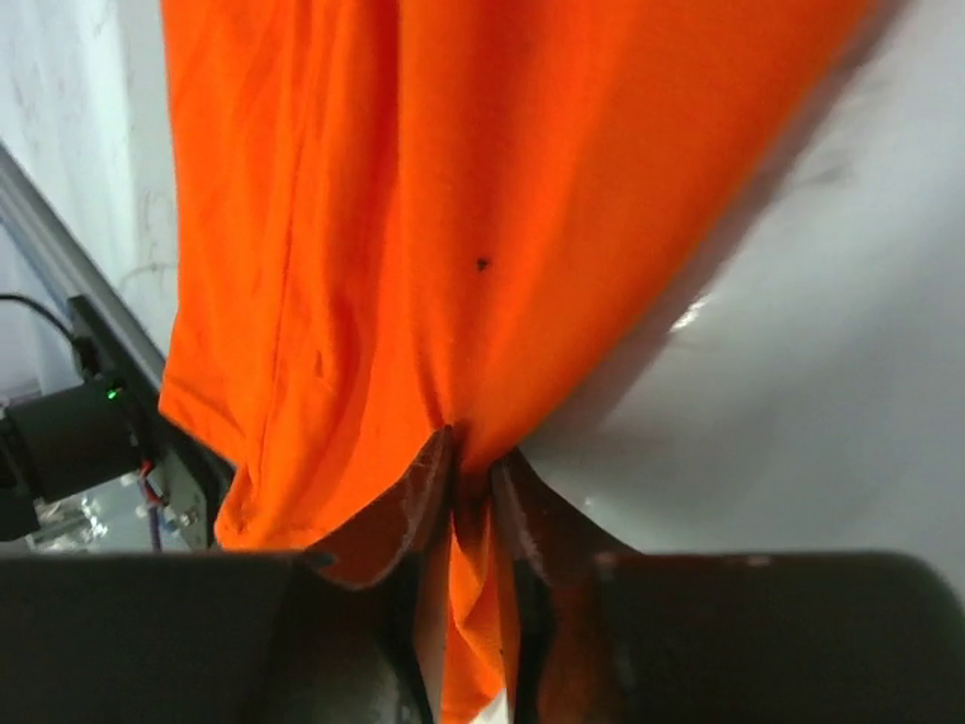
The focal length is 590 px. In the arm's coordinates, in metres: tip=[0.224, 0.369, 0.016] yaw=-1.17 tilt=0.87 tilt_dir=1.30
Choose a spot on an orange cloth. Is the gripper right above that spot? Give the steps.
Orange cloth: pixel (441, 196)
Going straight down, the gripper lands at: (472, 445)
Offset right in the picture ≈ -0.006 m
Offset up in the picture ≈ 0.061 m
Picture right, in the arm's axes = (cos(yaw), sin(yaw)) = (cos(-1.17), sin(-1.17)) = (0.390, -0.921)
Picture up, in the arm's axes = (-sin(yaw), cos(yaw)) = (0.921, 0.390)
Move = offset right * picture right + offset up * picture up = -0.006 * (0.390, -0.921) + 0.061 * (0.921, 0.390) = (0.054, 0.029) m
New position = tip + move = (0.224, 0.369) + (0.054, 0.029) = (0.278, 0.398) m
Distance to move = sqrt(0.054^2 + 0.029^2) = 0.061 m
Lined up (within 0.02 m)? 0.061 >= 0.02, so no
